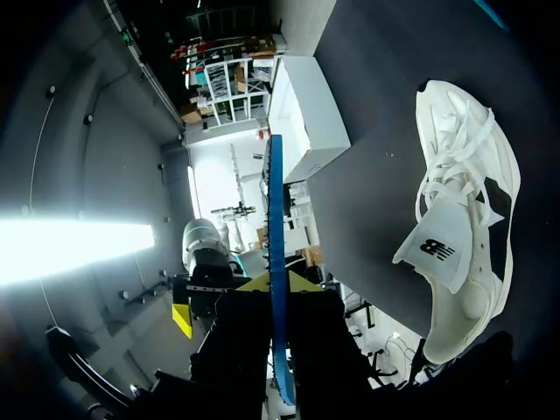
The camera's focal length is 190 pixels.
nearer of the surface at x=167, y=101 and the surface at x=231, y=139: the surface at x=167, y=101
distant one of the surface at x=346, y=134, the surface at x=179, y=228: the surface at x=179, y=228
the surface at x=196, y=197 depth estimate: 14.4ft
